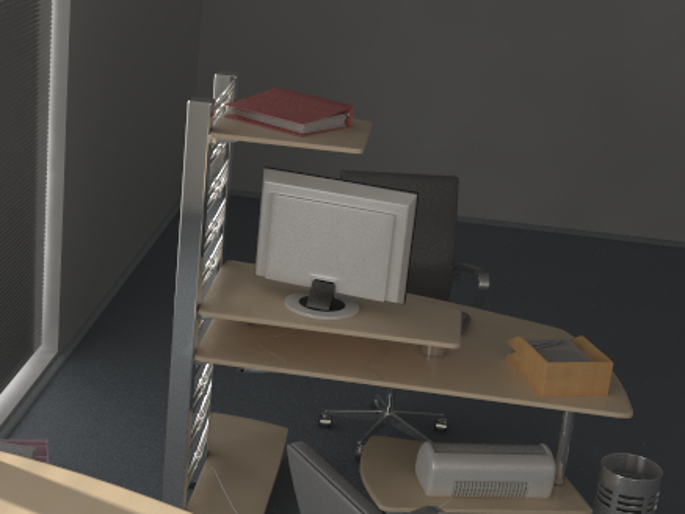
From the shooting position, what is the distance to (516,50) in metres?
8.65

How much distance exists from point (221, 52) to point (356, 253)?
4574 millimetres

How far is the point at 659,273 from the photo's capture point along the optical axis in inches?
328

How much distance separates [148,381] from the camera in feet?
19.8

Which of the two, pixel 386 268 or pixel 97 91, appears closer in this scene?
pixel 386 268

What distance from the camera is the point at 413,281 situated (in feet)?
18.9

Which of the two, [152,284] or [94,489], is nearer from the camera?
[94,489]

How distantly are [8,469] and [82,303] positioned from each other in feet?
14.8

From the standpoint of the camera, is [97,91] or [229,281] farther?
[97,91]

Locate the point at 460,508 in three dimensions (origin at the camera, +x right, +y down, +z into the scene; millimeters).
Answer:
(386, 834, 4644)

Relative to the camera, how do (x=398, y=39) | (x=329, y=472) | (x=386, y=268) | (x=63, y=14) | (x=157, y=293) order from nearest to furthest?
(x=329, y=472) < (x=386, y=268) < (x=63, y=14) < (x=157, y=293) < (x=398, y=39)

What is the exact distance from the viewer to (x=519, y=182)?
889 centimetres

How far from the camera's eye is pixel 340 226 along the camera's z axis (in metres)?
4.49

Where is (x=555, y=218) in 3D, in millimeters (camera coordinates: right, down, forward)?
(1337, -241, 8936)

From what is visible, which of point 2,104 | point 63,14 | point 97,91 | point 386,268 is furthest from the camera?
point 97,91

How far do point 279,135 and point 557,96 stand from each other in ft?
15.5

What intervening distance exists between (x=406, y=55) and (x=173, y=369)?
4612 mm

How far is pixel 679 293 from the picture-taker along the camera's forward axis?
8.00 metres

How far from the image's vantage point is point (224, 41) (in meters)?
8.79

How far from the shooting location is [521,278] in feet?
26.2

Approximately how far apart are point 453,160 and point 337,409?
3.25 meters

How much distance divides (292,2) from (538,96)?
5.34 feet

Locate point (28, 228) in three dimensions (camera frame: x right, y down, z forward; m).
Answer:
(-1.30, -0.12, 5.68)
